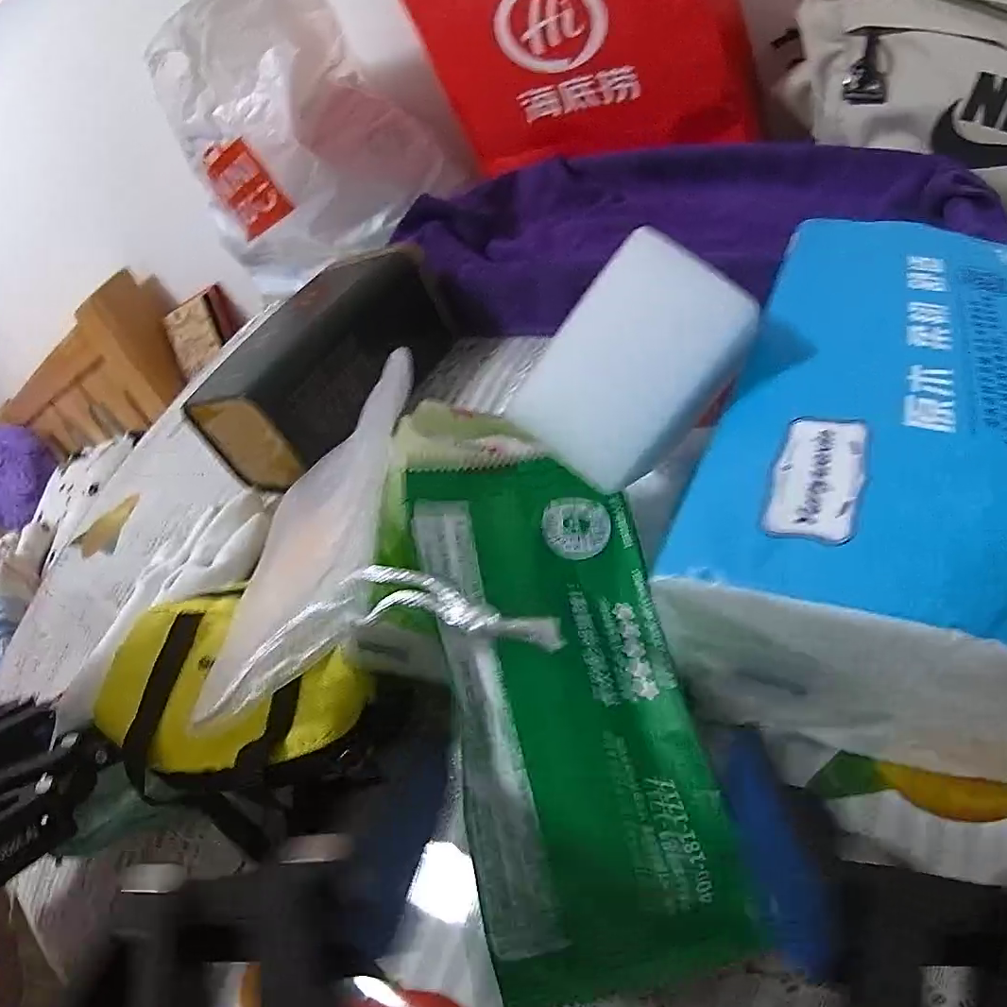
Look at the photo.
Between the purple towel seen at (518,246) and the green packet seen at (602,838), how far is it? 368mm
How much jaw opening does the green packet require? 44mm
Compare the depth of the white sponge block and the purple towel seen at (518,246); which is closer to the camera? The white sponge block
